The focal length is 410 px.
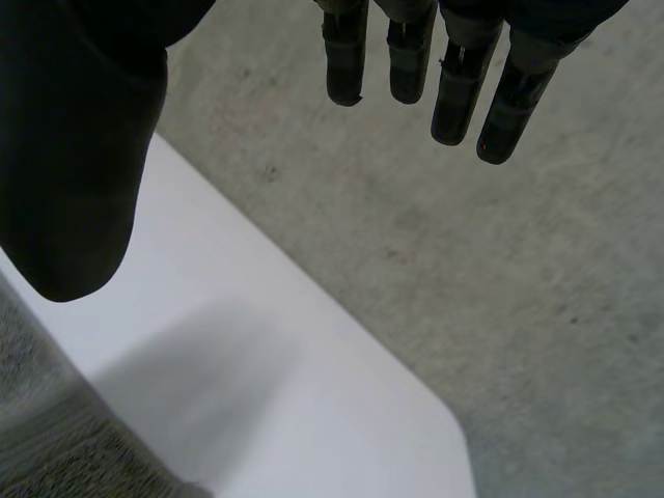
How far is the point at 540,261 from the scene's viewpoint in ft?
1.74

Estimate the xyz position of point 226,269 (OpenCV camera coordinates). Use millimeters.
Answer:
(-111, 26, 448)

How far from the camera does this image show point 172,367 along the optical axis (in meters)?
0.29

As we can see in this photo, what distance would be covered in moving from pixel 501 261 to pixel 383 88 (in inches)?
10.80

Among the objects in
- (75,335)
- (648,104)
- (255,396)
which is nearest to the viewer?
(75,335)

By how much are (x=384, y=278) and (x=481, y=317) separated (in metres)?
0.14

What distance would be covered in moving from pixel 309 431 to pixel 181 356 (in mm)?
118

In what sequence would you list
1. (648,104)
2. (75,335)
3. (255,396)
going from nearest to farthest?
1. (75,335)
2. (255,396)
3. (648,104)

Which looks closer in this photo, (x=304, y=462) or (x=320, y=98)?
(x=304, y=462)

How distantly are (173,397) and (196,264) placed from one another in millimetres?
173

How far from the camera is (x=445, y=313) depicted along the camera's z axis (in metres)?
0.57

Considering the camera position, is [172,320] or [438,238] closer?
[172,320]

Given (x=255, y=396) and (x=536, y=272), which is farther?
(x=536, y=272)

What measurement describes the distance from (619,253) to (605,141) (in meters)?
0.14

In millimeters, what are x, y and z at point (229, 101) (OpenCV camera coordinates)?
(-137, -201, 566)

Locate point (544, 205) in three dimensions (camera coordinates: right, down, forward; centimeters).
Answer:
(27.4, -5.0, 51.6)

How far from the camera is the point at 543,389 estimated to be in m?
0.56

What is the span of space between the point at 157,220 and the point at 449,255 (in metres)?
0.37

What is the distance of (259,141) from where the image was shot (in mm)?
569

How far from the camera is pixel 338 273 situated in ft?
1.92

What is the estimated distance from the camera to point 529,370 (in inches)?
22.13

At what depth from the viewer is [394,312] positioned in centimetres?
58.2

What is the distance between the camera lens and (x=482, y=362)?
0.57 m
